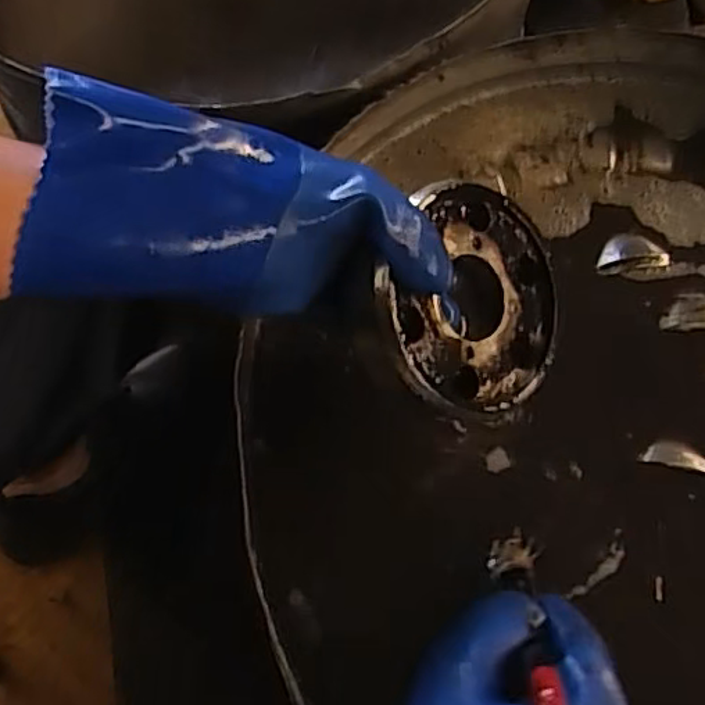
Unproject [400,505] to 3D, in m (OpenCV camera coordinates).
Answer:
(0.032, 0.100, 0.540)

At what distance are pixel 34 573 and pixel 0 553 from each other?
0.145ft

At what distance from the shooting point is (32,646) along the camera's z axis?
0.797 m

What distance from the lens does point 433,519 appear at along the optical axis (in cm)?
53.2

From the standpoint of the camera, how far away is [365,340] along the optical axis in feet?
1.461

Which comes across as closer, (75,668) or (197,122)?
(197,122)

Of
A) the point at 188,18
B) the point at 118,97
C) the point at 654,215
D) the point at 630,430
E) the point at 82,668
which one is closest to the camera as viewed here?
the point at 118,97

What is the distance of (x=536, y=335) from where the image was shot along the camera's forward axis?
44.9 centimetres

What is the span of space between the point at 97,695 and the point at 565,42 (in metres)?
0.718

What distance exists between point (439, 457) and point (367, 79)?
27.7 centimetres

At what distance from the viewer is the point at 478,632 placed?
376 millimetres

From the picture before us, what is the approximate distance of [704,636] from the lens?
1.605ft

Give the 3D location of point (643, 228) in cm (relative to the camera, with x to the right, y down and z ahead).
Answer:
(22.1, -9.6, 58.3)

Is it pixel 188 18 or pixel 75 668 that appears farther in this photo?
pixel 188 18

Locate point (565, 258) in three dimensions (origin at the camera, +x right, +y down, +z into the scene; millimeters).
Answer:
(158, -71, 572)

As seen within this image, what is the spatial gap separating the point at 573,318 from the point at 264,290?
0.830 ft

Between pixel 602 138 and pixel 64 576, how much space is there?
663 mm

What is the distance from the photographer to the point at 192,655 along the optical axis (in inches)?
30.64

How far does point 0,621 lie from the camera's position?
805 mm

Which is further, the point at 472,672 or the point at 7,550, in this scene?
the point at 7,550

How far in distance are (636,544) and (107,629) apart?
0.531 meters

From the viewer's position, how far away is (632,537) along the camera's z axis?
0.503 meters

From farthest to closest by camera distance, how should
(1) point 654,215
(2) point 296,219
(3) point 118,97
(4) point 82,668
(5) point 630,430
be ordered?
1. (4) point 82,668
2. (1) point 654,215
3. (5) point 630,430
4. (2) point 296,219
5. (3) point 118,97
